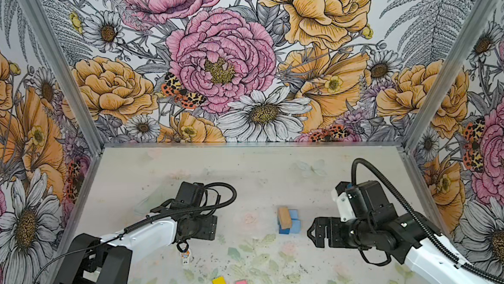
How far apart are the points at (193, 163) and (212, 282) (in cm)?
45.1
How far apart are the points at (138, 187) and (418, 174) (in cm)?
101.5
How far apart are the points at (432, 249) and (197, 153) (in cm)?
87.6
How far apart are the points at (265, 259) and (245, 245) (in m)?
0.075
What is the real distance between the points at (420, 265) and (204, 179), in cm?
75.5
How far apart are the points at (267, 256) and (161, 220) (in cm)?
41.5
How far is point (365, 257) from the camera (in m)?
0.672
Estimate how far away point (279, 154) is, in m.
1.218
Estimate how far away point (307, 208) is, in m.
1.057
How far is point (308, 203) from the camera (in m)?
1.074
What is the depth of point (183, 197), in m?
0.761
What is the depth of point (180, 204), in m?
0.757
